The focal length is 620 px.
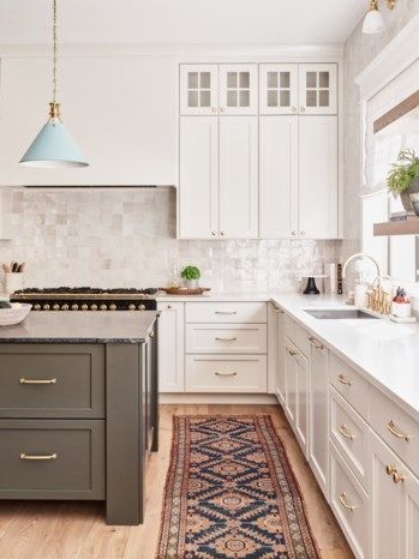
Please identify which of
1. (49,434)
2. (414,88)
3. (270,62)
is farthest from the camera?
(270,62)

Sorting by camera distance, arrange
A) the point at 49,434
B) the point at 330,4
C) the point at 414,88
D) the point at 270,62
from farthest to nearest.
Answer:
the point at 270,62 → the point at 330,4 → the point at 414,88 → the point at 49,434

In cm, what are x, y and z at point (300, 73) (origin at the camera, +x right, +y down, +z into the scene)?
(71, -161, 479)

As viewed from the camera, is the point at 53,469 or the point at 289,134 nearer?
the point at 53,469

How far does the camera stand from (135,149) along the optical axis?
4651 mm

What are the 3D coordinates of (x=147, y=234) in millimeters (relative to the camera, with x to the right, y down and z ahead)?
(-522, -377, 5122)

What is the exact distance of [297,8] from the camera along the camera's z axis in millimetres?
3994

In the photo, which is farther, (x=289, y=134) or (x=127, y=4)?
(x=289, y=134)

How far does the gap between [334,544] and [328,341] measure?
803mm

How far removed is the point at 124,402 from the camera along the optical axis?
2.62 meters

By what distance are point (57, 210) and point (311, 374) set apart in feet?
9.38

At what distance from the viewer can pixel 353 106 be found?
4.43m

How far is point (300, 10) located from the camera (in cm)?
401

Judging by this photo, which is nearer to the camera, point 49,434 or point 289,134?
point 49,434

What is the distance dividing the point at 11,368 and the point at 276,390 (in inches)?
95.3

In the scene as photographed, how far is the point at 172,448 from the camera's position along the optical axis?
3.70 m

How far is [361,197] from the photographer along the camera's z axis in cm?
424

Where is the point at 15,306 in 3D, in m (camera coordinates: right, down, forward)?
(-0.93, 0.13, 2.94)

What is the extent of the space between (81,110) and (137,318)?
2.16 metres

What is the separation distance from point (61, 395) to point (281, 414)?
220cm

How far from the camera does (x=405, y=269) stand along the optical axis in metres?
3.83

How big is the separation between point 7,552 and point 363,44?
143 inches

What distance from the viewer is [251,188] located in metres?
4.80
